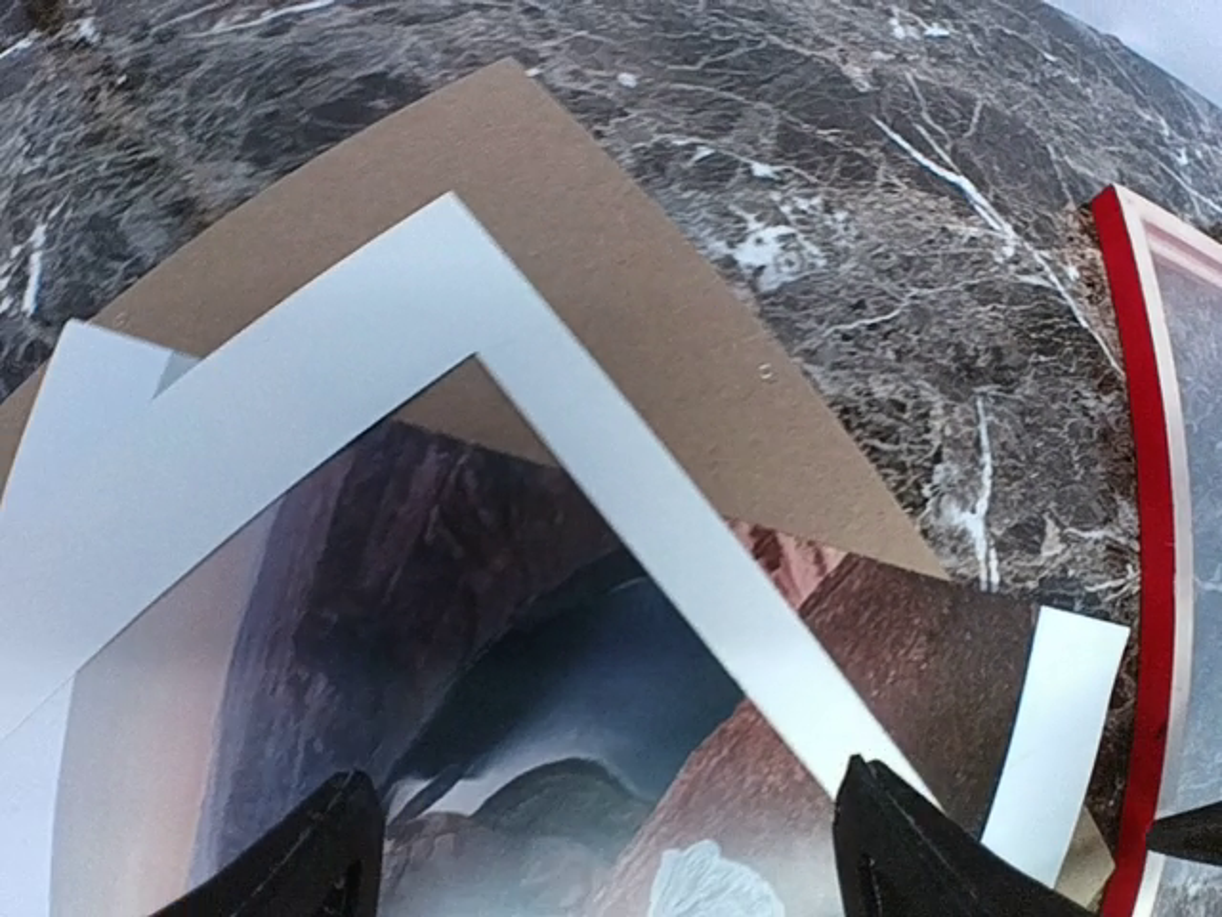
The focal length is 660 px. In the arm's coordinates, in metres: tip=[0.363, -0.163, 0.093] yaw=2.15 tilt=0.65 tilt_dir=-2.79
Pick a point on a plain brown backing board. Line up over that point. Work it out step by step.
Plain brown backing board: pixel (573, 230)
Going straight down, the gripper lands at: (560, 722)
Offset right in the picture ≈ 0.005 m
Offset up in the picture ≈ 0.147 m
Picture right, in the arm's axes = (cos(yaw), sin(yaw)) = (cos(2.15), sin(2.15)) = (-0.547, 0.837)
Picture up, in the arm's axes = (-sin(yaw), cos(yaw)) = (-0.837, -0.547)
Move = offset right × picture right + offset up × picture up = 0.005 × (-0.547, 0.837) + 0.147 × (-0.837, -0.547) = (-0.126, -0.076) m
Goal = tip + move = (0.363, -0.163) + (-0.126, -0.076) = (0.237, -0.239) m
Length of the move = √((-0.126)² + (-0.076)²) = 0.147 m
Lined up before the move (within 0.02 m)? 0.147 ≥ 0.02, so no
